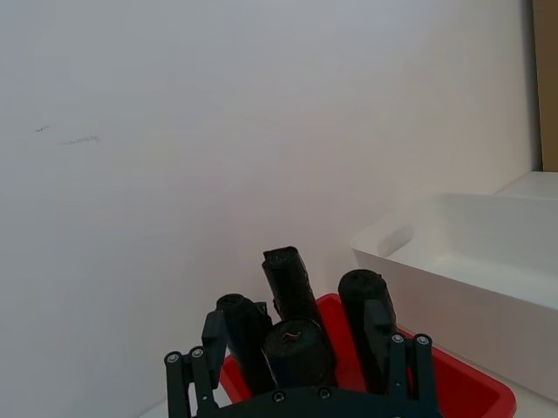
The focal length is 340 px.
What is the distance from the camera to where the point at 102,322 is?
1.329ft

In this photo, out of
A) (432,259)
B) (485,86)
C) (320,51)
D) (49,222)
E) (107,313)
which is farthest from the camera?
(485,86)

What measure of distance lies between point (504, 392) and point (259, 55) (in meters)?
0.45

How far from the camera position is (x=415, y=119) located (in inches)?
24.21

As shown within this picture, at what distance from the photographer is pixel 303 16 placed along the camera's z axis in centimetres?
48.6

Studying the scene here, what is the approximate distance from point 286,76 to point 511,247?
1.295 feet

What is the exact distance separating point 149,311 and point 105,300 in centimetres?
5.5

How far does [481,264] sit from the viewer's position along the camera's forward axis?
0.51 meters

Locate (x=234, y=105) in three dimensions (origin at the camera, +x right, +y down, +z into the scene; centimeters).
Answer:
(-6.1, -13.0, 45.4)

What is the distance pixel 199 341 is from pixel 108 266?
0.16 meters

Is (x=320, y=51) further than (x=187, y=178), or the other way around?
(x=320, y=51)

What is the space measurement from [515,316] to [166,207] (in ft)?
1.25

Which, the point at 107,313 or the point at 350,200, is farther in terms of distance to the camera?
the point at 350,200

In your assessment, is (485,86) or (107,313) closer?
(107,313)

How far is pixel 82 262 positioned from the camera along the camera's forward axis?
38.8 centimetres

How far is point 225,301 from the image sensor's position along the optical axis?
32.8 centimetres

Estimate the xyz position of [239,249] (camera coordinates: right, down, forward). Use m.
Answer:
(-0.057, 0.064, 0.479)

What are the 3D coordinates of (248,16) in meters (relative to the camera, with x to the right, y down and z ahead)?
(-0.043, -0.246, 0.449)

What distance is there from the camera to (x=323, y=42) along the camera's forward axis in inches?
19.93

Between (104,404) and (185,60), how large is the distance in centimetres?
43.4

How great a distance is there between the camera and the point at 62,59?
36.0cm

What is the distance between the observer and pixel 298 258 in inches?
14.93

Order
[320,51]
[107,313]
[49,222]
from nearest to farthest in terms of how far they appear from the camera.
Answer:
[49,222] → [107,313] → [320,51]
